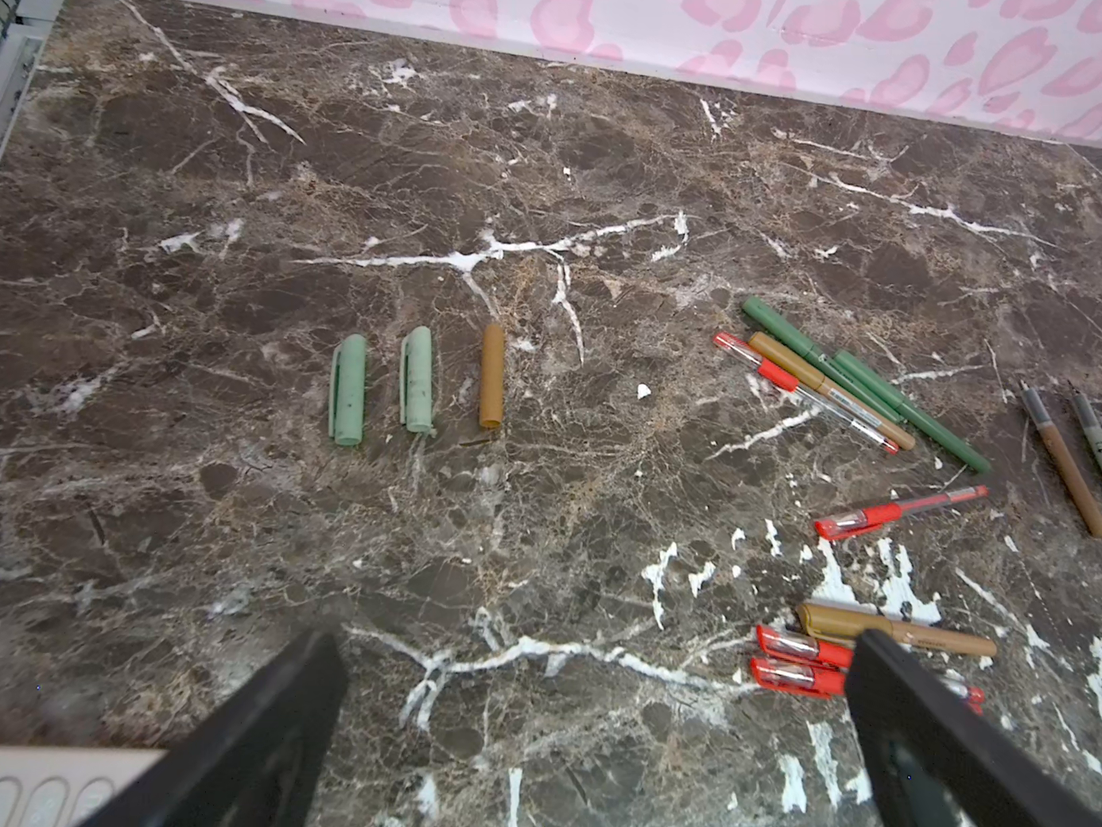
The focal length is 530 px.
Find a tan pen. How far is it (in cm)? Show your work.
Pixel: (765, 345)
Edges: (752, 335), (911, 448)
Apparent size = sqrt((911 - 752)**2 + (448 - 335)**2) = 195 px
Real size ~ 13.8 cm
Distance = focal length * real size / apparent size = 530 * 13.8 / 195 = 37.5 cm
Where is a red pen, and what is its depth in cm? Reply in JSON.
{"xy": [850, 524], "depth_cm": 34.4}
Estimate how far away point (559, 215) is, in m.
0.393
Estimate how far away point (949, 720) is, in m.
0.072
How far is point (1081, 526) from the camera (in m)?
0.406
